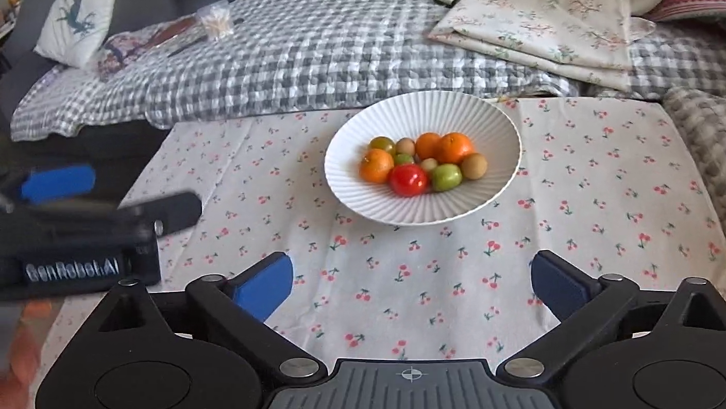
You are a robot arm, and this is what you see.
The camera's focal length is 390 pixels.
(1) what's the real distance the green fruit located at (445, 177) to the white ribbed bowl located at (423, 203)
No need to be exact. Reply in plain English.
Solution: approx 3 cm
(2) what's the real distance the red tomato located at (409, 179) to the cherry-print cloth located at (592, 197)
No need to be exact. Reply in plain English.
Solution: approx 19 cm
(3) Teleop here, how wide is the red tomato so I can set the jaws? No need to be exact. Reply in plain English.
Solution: Just about 4 cm.
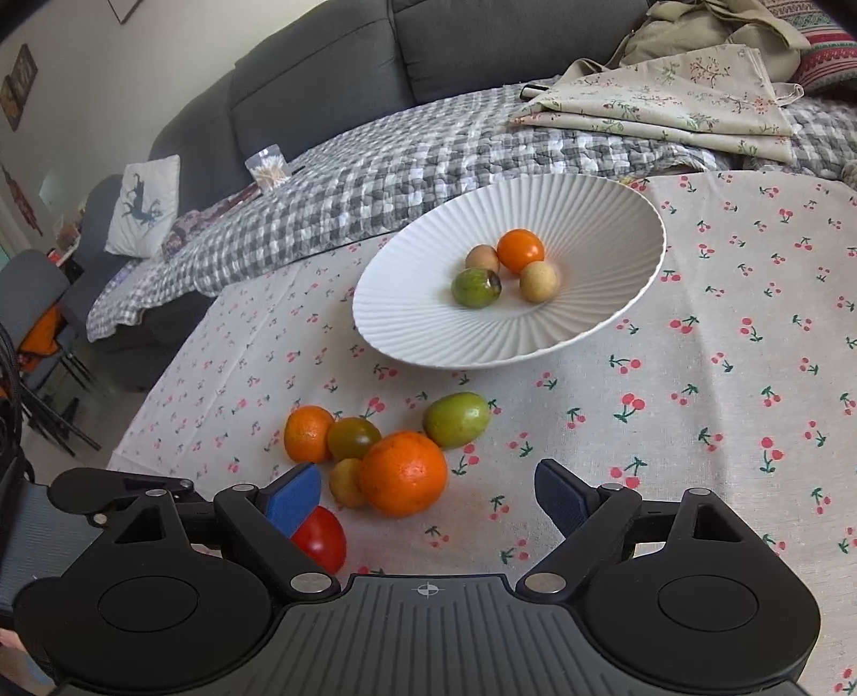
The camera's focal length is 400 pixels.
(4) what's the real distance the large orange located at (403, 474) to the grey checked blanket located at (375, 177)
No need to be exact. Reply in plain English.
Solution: approx 38 cm
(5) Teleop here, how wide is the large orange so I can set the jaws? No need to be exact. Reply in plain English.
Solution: Just about 4 cm.
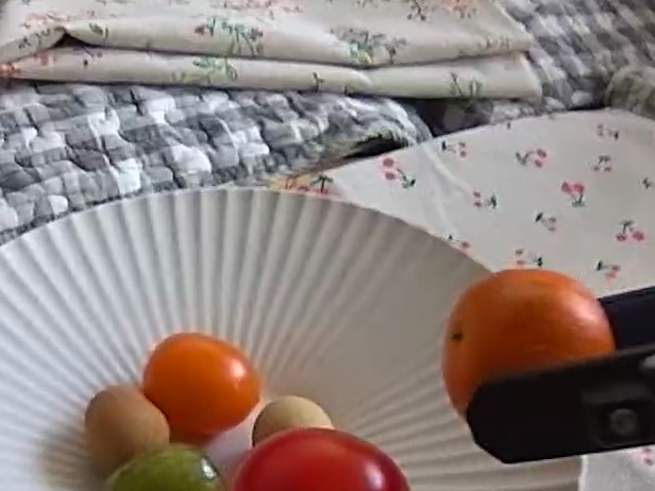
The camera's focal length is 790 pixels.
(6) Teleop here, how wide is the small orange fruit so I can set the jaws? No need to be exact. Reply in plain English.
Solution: Just about 3 cm.
